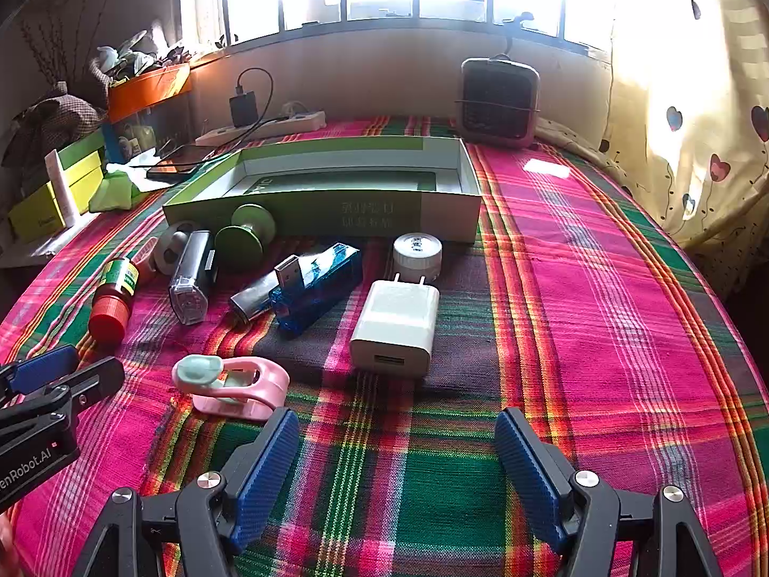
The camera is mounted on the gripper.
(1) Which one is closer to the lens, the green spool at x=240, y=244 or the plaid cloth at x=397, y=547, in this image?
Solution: the plaid cloth
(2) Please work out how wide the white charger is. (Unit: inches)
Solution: ~1.2 inches
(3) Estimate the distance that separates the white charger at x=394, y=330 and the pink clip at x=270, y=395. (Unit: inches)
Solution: ~2.1 inches
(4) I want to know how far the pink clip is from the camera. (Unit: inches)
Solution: ~4.4 inches
